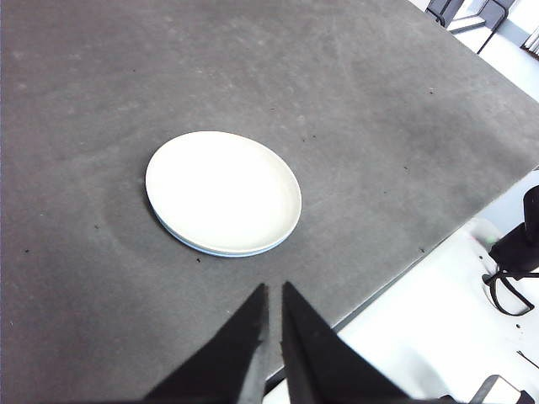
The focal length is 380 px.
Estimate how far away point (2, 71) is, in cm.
54.8
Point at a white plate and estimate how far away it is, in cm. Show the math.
Pixel: (225, 195)
Opposite edges: (147, 194), (300, 194)
Size in pixels = 300 - 147 = 153 px
Physical size ≈ 20.3 cm
Depth = focal length * physical size / size in pixels = 380 * 20.3 / 153 = 50.4 cm
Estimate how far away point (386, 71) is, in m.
0.821
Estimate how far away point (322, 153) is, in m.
0.621
